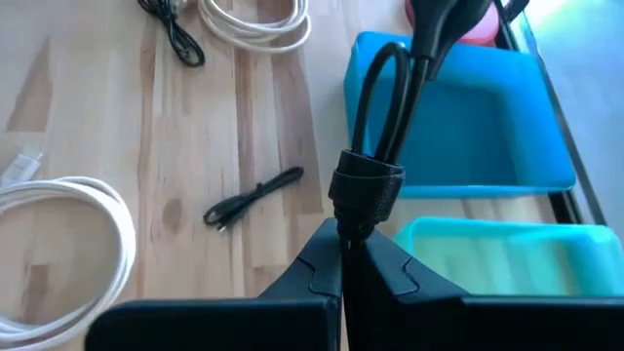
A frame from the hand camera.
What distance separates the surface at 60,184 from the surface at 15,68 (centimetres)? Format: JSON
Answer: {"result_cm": 15.4}
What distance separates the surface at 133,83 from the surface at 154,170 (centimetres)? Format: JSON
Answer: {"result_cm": 10.6}
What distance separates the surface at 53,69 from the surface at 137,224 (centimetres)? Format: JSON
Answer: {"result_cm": 19.4}
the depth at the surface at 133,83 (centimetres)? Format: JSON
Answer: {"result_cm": 34.7}
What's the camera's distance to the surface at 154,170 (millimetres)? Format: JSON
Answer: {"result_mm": 324}
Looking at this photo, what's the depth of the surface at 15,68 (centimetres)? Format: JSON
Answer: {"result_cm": 32.3}
